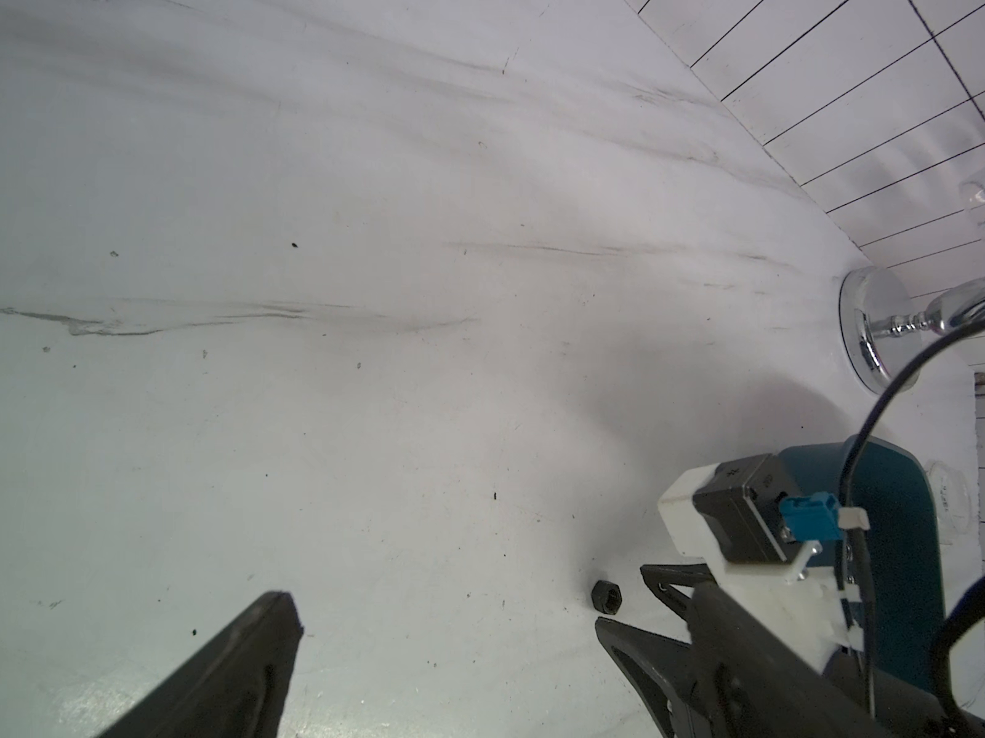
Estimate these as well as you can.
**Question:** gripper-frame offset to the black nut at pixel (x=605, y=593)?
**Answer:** right 8.9 cm, down 16.3 cm, forward 12.2 cm

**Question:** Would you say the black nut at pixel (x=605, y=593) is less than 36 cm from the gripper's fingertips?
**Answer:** yes

